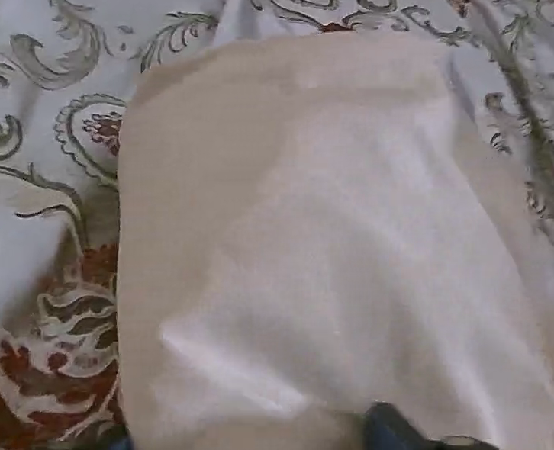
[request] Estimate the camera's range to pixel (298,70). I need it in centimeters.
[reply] 19.1 centimeters or so.
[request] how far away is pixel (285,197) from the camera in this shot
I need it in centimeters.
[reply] Approximately 15.2 centimeters.
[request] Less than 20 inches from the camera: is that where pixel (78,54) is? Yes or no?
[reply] yes
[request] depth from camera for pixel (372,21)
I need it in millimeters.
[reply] About 488 millimeters from the camera.
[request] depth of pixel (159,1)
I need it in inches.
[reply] The depth is 16.3 inches.
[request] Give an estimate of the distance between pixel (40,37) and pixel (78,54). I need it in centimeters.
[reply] 2.9 centimeters or so.
